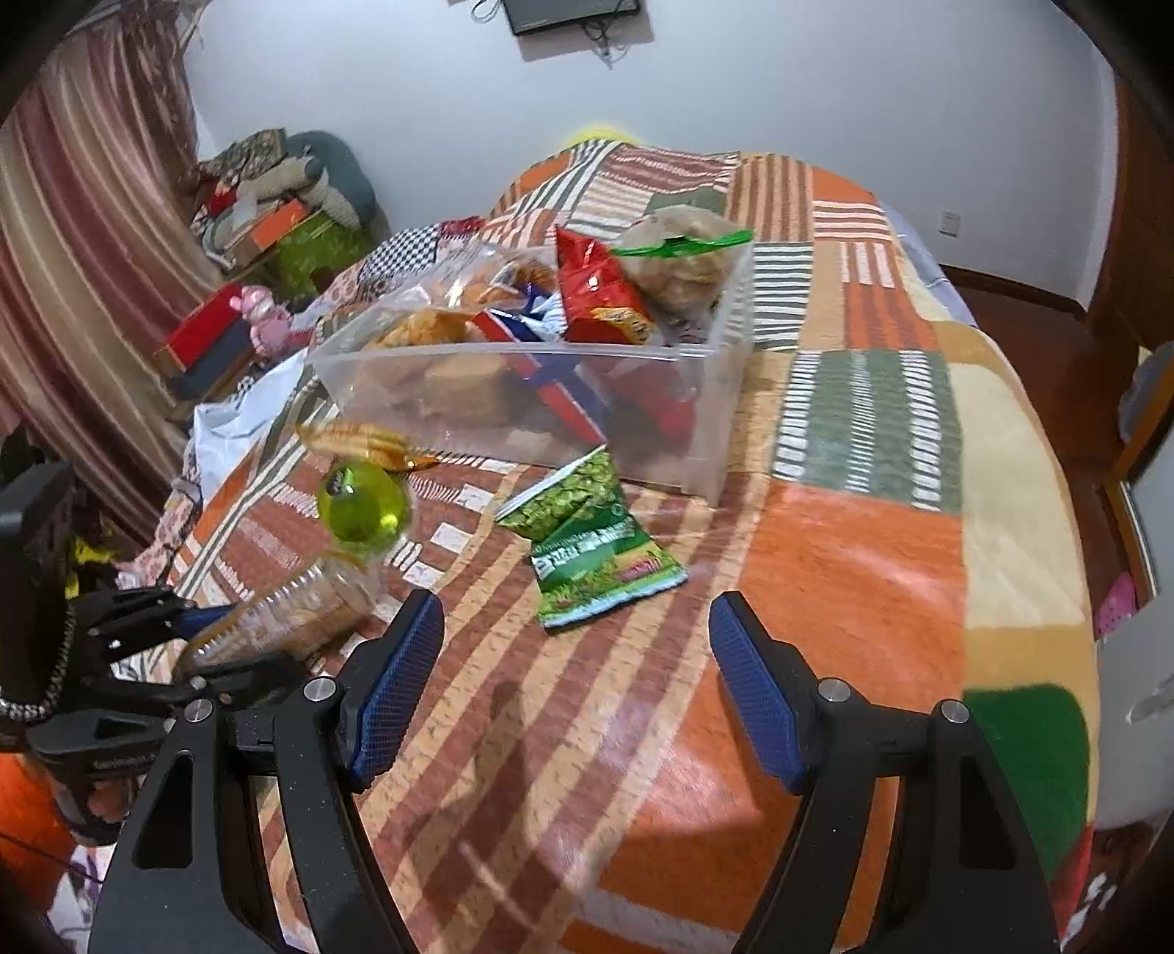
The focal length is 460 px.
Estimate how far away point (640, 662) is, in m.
0.149
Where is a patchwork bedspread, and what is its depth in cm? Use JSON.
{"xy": [577, 793], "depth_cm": 11.7}
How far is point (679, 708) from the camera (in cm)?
13.3
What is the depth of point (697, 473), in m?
0.189
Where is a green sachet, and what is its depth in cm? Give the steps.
Position in the image: (593, 558)
Opposite edges: (548, 478), (617, 605)
Span in the image = √((617 − 548)² + (605 − 478)²) = 145 px
True span ≈ 5.8 cm
Distance = focal length × true span ÷ span in the image = 460 × 5.8 ÷ 145 = 18.4 cm
